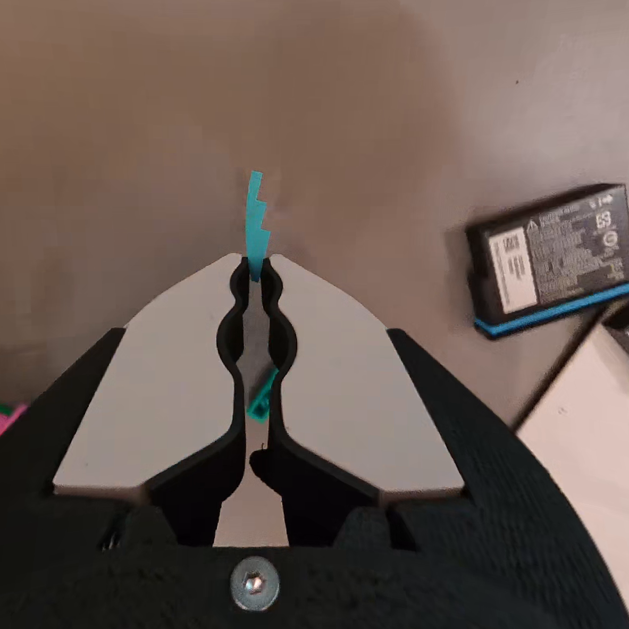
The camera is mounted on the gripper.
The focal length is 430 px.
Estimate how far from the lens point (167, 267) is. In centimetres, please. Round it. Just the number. 15
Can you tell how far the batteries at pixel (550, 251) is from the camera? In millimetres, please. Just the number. 159
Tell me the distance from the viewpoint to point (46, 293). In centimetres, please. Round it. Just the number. 15
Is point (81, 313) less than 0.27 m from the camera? yes
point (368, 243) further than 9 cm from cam yes
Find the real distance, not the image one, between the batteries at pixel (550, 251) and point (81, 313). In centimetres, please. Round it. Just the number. 17
